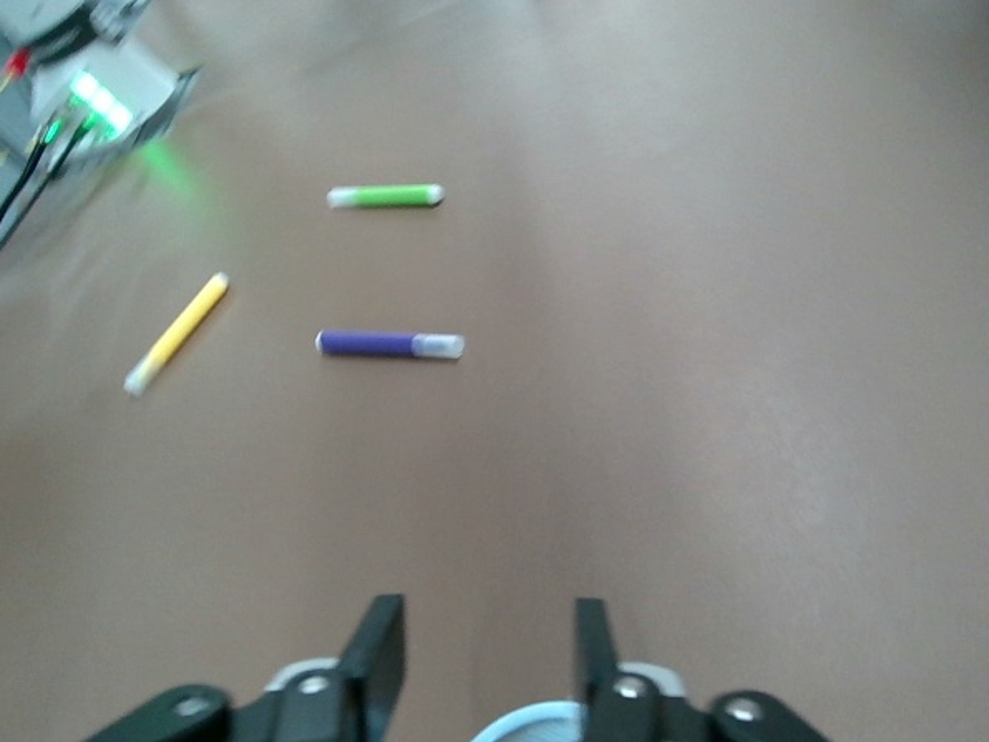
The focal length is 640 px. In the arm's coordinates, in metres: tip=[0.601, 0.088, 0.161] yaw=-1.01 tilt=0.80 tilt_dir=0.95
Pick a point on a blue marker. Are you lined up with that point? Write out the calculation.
Blue marker: pixel (334, 341)
Going straight down, the gripper lands at: (639, 722)
Error right in the image ≈ -0.211 m
Error up in the image ≈ 0.283 m
Image right, in the arm's axes = (cos(yaw), sin(yaw)) = (cos(-1.01), sin(-1.01)) = (0.532, -0.847)
Image up, in the arm's axes = (-sin(yaw), cos(yaw)) = (0.847, 0.532)
Move = error right × image right + error up × image up = -0.211 × (0.532, -0.847) + 0.283 × (0.847, 0.532) = (0.127, 0.329) m
Goal = tip + move = (0.601, 0.088) + (0.127, 0.329) = (0.728, 0.417) m
Length of the move = √(0.127² + 0.329²) = 0.353 m
Lined up (within 0.02 m)? 0.353 ≥ 0.02, so no
